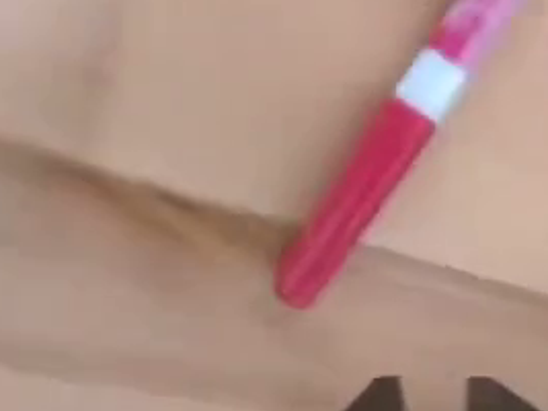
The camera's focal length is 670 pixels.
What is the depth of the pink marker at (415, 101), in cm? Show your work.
Physical size ≈ 1.1 cm
Endpoints: (396, 88), (442, 119)
Apparent size = √((442 − 396)² + (119 − 88)²) = 55 px
Distance from the camera = focal length × physical size ÷ apparent size = 670 × 1.1 ÷ 55 = 13.4 cm
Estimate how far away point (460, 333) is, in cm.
16.2
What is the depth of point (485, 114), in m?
0.142
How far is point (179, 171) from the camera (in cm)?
13.0
